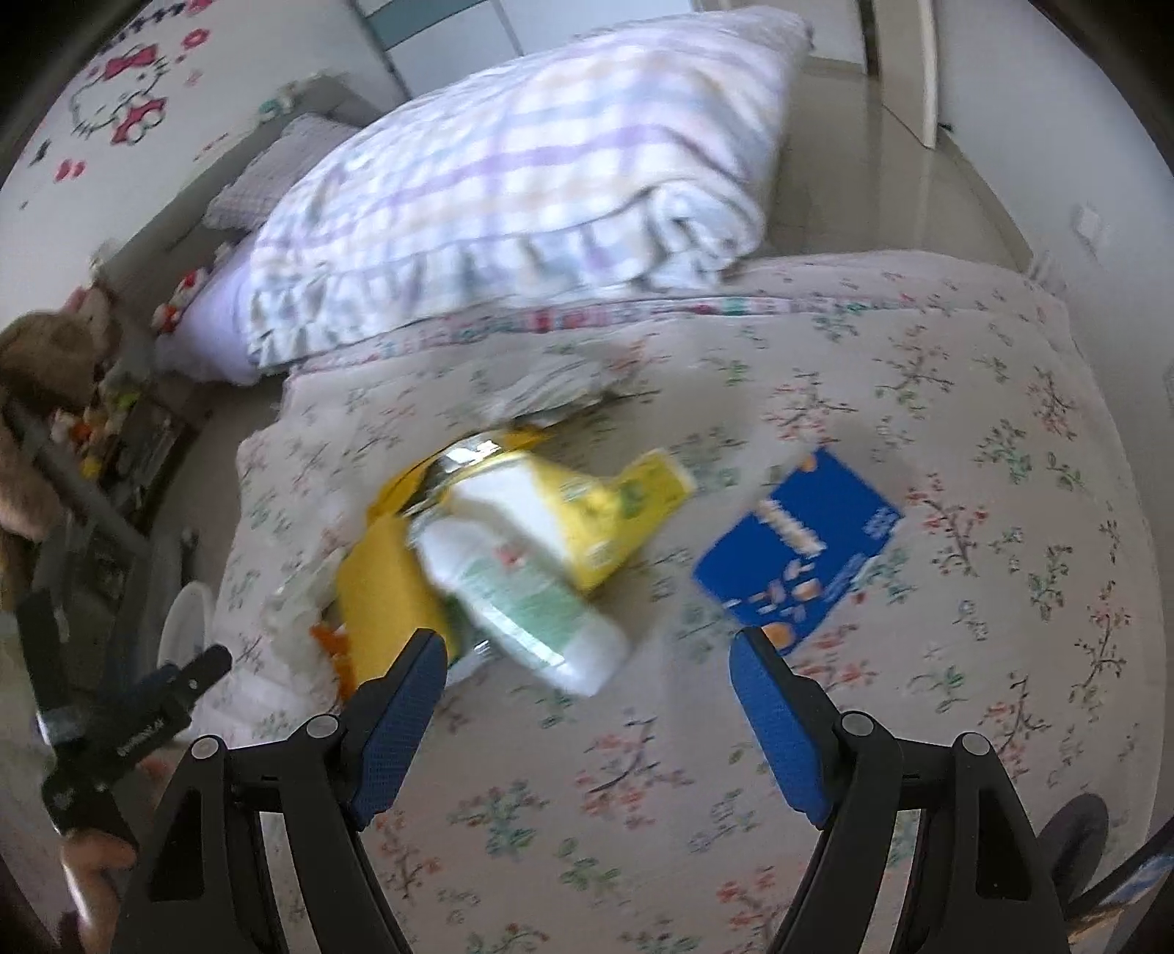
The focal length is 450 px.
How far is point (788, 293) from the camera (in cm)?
28.2
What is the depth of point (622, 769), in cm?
18.7
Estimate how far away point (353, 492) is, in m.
0.32
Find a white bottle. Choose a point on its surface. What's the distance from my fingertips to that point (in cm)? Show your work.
Where the fingertips would meet: pixel (594, 641), depth ≈ 12.9 cm
White bottle: pixel (527, 610), depth ≈ 19.2 cm
Ahead = object depth - fingertip depth = 19.2 - 12.9 = 6.3 cm
Right of the fingertips ≈ -2.8 cm
Down from the fingertips ≈ 0.4 cm
Total distance = √(ahead² + right² + down²) = √(6.3² + (-2.8)² + 0.4²) = 6.9 cm
